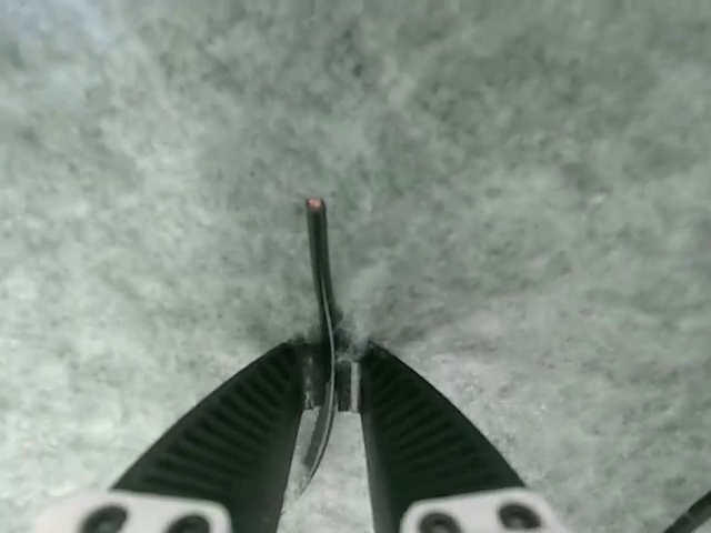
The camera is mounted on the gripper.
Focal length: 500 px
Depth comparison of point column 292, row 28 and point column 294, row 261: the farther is point column 294, row 261.
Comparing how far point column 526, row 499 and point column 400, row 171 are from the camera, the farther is point column 400, row 171.
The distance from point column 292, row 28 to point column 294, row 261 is 0.048 meters.
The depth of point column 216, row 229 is 0.110 meters.
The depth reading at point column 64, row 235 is 0.113 meters.
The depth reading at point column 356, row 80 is 0.093 meters.
